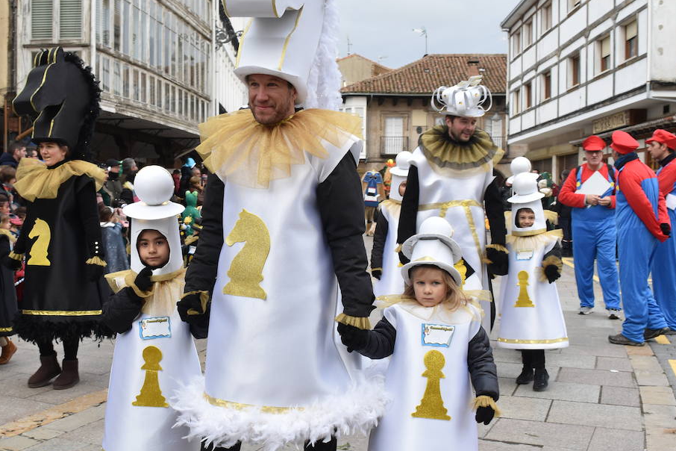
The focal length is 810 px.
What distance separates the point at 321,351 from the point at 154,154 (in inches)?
1028

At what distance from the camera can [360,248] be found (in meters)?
3.37

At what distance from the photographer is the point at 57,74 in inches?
233

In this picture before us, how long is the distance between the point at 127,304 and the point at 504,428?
271 centimetres

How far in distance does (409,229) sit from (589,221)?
166 inches

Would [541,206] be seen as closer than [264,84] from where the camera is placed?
No

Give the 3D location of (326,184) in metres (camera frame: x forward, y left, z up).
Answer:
(3.36, 0.05, 0.17)

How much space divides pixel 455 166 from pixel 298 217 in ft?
9.76

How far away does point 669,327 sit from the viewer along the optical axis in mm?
8818

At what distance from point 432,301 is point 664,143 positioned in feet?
19.0

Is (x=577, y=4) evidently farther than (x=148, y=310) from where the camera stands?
Yes

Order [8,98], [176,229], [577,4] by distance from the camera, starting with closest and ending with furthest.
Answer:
[176,229], [8,98], [577,4]

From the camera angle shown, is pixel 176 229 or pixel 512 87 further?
pixel 512 87

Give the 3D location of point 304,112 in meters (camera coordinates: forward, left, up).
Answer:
(3.42, 0.14, 0.47)

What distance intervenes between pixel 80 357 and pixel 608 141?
26.6 meters

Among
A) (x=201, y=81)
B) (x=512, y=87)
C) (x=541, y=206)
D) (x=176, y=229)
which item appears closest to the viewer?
(x=176, y=229)

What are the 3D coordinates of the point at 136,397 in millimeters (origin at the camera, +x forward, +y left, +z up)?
(3710, 940, -805)

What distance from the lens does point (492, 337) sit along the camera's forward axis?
337 inches

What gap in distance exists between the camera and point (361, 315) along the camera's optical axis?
3.25 m

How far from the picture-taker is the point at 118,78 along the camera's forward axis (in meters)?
19.7

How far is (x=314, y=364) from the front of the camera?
3.27 m

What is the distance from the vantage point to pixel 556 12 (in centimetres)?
3622

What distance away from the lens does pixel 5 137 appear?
1754 cm
